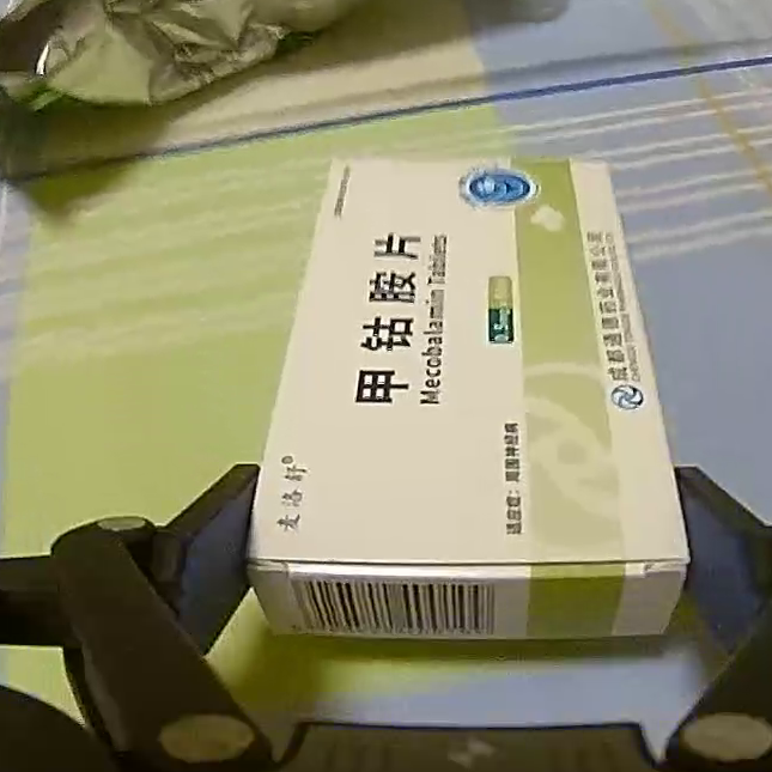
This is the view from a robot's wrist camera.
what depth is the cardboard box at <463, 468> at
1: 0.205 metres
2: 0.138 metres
2
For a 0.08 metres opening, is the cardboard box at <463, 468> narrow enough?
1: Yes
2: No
1
